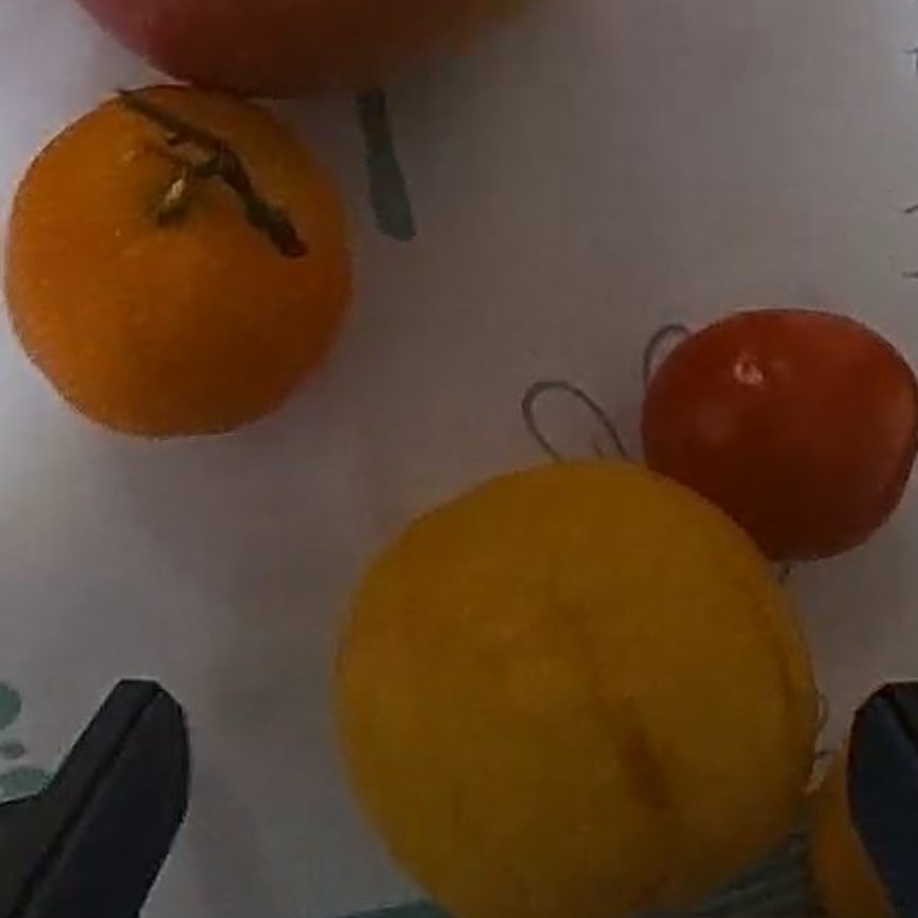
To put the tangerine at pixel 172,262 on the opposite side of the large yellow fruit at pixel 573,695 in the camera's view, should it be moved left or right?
Right

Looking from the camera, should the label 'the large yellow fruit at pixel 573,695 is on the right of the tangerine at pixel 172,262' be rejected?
No

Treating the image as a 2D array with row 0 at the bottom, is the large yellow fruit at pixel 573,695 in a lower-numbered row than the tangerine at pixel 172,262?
Yes

